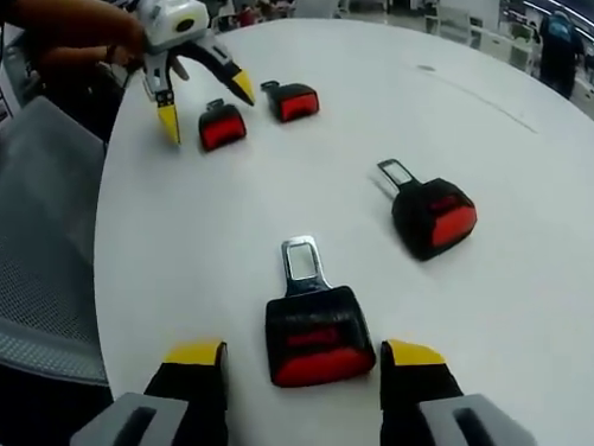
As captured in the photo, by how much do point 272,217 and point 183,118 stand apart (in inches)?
11.27

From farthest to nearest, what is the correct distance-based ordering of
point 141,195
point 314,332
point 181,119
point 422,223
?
point 181,119, point 141,195, point 422,223, point 314,332

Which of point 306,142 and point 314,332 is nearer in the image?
point 314,332

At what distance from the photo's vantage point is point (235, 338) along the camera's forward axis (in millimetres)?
136

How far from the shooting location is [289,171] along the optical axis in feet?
0.73

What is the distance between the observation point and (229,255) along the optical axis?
174 mm

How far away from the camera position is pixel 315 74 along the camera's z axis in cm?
38.7

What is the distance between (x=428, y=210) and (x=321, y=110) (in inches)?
8.06

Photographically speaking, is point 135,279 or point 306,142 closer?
point 135,279

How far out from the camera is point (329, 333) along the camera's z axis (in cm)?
10.6

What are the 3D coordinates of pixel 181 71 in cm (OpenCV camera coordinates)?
(-17.8, -24.0, 31.1)

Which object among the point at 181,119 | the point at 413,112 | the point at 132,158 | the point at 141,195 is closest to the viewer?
the point at 141,195

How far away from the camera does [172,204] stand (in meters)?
0.22

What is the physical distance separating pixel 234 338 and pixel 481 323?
156 mm

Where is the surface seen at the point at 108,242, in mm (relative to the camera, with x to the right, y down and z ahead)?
(-193, 18, 204)

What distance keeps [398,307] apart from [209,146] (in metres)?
0.24

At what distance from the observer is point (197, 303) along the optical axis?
154 millimetres

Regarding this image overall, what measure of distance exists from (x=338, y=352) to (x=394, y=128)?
23.8cm

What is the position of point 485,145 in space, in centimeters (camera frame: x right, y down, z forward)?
(21.9, -9.3, 22.1)

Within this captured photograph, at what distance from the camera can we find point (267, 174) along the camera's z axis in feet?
0.73

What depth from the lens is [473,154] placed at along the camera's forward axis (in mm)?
212

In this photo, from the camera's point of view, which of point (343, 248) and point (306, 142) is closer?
point (343, 248)

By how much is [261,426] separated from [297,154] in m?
0.22
